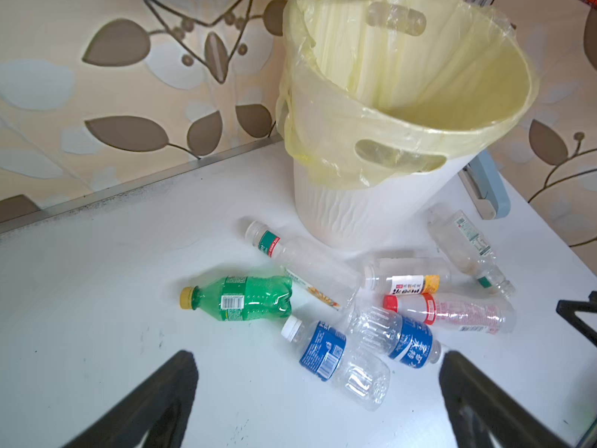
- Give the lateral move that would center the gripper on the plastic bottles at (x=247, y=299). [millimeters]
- 98 mm to the left
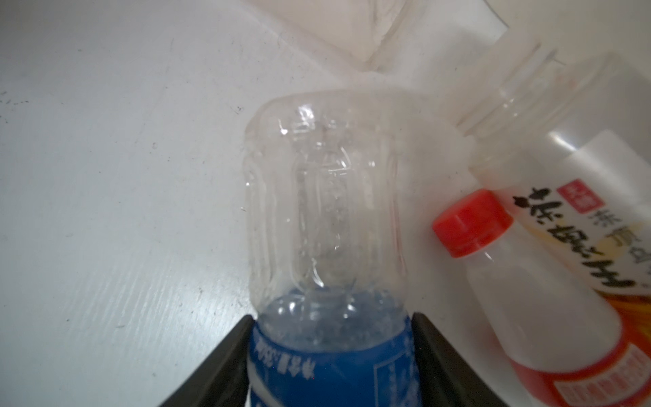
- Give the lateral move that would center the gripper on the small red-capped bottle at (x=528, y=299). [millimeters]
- 77 mm to the right
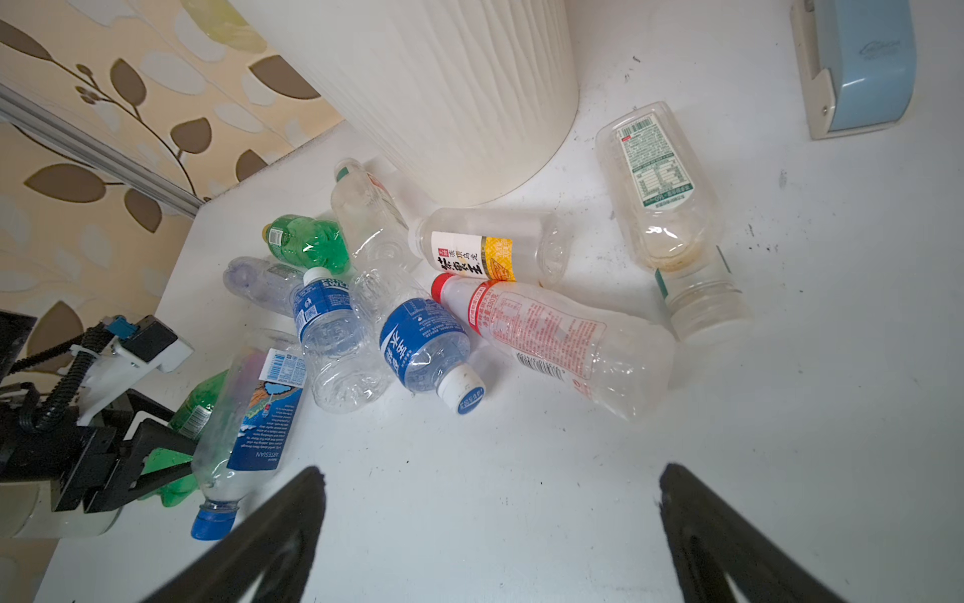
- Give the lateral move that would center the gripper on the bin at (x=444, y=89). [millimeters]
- 34 mm to the left
